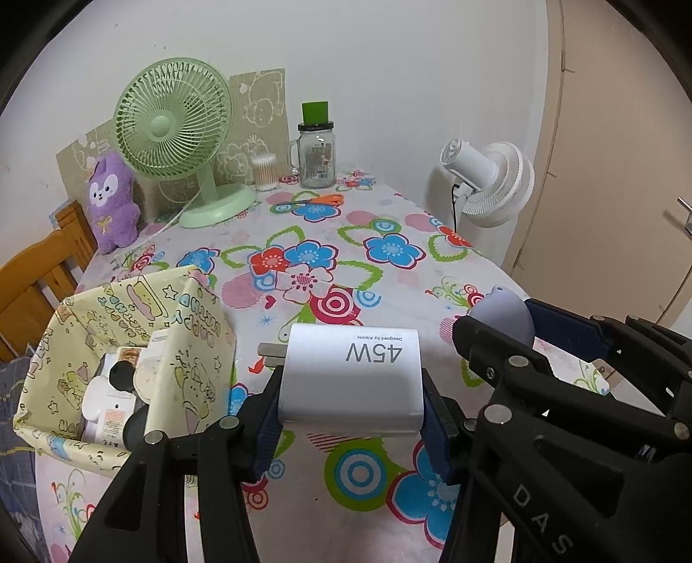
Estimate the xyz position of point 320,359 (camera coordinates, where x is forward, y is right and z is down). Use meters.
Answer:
(0.104, -0.011, 0.022)

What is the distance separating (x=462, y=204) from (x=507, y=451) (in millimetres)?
795

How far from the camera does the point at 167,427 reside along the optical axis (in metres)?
0.101

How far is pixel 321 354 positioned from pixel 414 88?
0.779 meters

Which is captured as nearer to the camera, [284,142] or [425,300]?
[425,300]

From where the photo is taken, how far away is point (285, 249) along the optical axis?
359 mm

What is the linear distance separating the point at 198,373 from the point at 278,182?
0.511m

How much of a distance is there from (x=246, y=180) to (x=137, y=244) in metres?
0.299

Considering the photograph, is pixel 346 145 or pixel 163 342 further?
pixel 346 145

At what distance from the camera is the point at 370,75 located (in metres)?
0.486

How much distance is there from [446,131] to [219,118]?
68.1cm

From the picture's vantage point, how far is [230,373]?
214 millimetres

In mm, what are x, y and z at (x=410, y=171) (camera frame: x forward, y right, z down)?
(735, 191, -406)

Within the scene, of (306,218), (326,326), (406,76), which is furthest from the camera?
(406,76)

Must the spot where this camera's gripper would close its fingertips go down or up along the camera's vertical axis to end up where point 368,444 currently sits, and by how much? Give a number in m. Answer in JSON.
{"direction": "down", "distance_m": 0.072}

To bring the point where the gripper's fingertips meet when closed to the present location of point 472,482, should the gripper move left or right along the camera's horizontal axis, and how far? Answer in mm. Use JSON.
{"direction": "right", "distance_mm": 29}

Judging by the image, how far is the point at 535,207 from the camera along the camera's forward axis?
94.4 cm

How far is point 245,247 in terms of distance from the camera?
0.368 m

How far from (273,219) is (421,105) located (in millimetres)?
564

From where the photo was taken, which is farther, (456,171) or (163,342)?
(456,171)

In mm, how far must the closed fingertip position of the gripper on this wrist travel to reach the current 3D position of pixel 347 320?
137

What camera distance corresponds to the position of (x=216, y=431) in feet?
0.226

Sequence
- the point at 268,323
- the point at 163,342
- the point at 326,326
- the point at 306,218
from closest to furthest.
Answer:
the point at 326,326
the point at 163,342
the point at 268,323
the point at 306,218

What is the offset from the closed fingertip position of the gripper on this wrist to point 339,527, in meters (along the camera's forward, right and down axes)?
(0.004, -0.006, 0.119)

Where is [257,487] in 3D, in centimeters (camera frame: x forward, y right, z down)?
(15.3, -6.7, 13.6)

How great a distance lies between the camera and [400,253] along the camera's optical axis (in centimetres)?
34.7

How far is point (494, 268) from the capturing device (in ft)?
1.078
